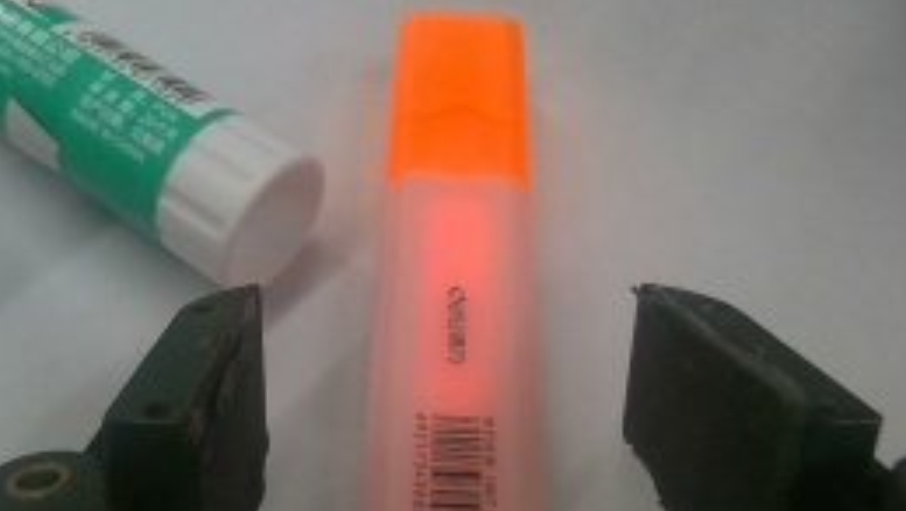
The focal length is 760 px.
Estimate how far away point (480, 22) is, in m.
0.14
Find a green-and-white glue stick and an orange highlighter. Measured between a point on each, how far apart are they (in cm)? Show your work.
Green-and-white glue stick: pixel (85, 99), depth ≈ 11.9 cm
Orange highlighter: pixel (453, 400), depth ≈ 10.5 cm
Gap in the image plane ≈ 7.2 cm
Depth gap = 11.9 - 10.5 = 1.4 cm
Total distance = sqrt(gap in the image plane^2 + depth gap^2) = sqrt(7.2^2 + 1.4^2) = 7.3 cm
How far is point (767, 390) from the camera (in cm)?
7.0
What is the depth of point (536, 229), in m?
0.14
